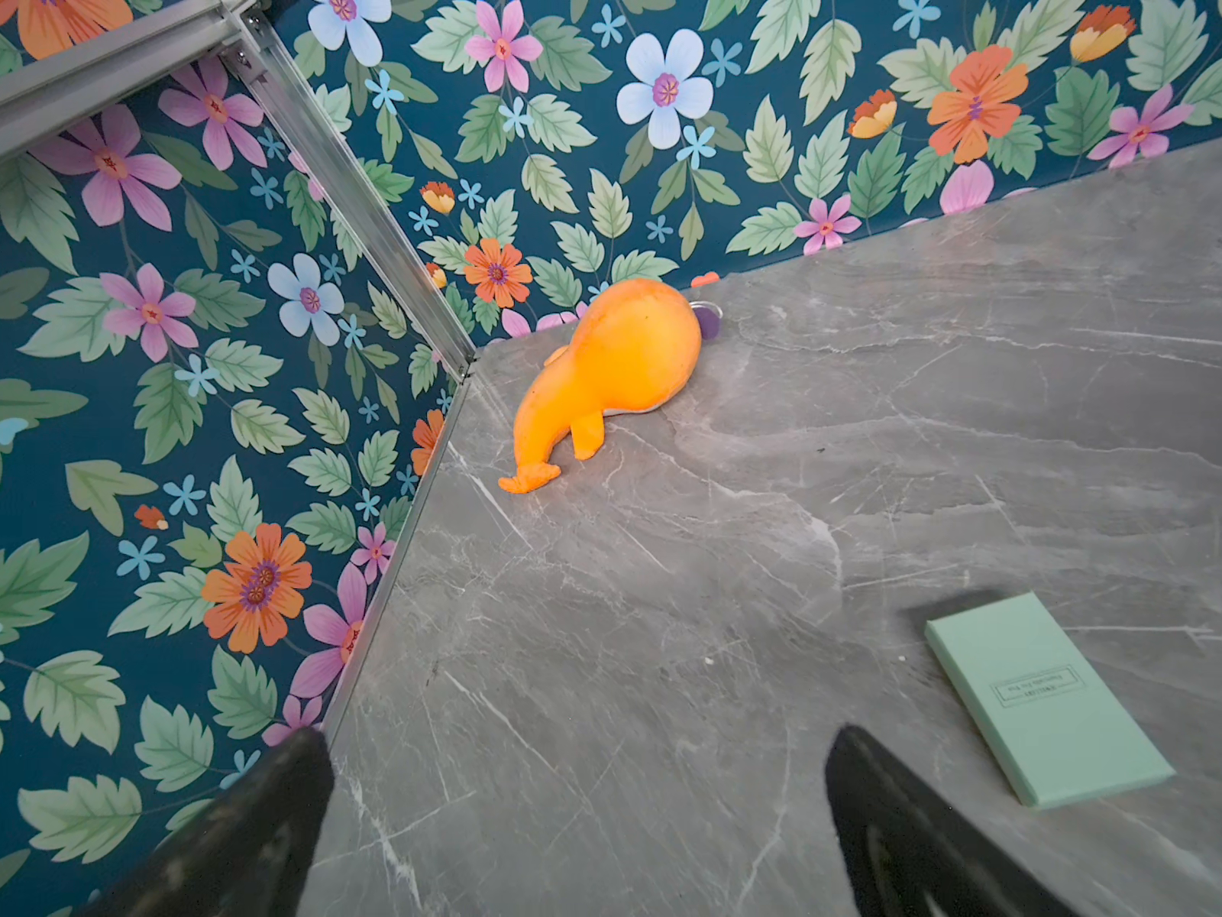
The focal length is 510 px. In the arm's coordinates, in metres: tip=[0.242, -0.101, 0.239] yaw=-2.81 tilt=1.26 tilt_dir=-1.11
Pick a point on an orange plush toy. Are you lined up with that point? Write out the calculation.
Orange plush toy: pixel (628, 358)
Where the gripper would land if lowered straight down: (760, 900)
Error right in the picture ≈ -0.024 m
Error up in the picture ≈ 0.335 m
Picture right, in the arm's axes = (cos(yaw), sin(yaw)) = (cos(-2.81), sin(-2.81)) = (-0.946, -0.326)
Picture up, in the arm's axes = (-sin(yaw), cos(yaw)) = (0.326, -0.946)
Move = error right * picture right + error up * picture up = -0.024 * (-0.946, -0.326) + 0.335 * (0.326, -0.946) = (0.132, -0.309) m
Goal = tip + move = (0.242, -0.101) + (0.132, -0.309) = (0.374, -0.410) m
Distance to move = sqrt(0.132^2 + (-0.309)^2) = 0.336 m
Lined up (within 0.02 m)? 0.336 >= 0.02, so no
